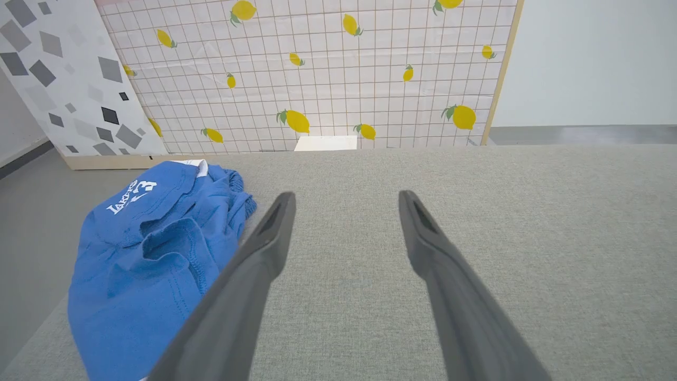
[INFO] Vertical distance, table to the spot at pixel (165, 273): 3.8 centimeters
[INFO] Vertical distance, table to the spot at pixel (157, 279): 3.6 centimeters
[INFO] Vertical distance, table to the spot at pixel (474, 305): 16.2 centimeters
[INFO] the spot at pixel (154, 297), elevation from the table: 3.6 centimeters
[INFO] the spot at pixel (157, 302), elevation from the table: 3.5 centimeters
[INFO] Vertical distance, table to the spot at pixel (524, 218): 0.0 centimeters
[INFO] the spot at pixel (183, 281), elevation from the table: 3.7 centimeters
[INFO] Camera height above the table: 22.3 centimeters
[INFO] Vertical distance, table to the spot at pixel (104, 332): 2.8 centimeters
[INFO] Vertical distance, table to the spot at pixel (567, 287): 0.0 centimeters
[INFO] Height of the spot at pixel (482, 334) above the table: 16.2 centimeters
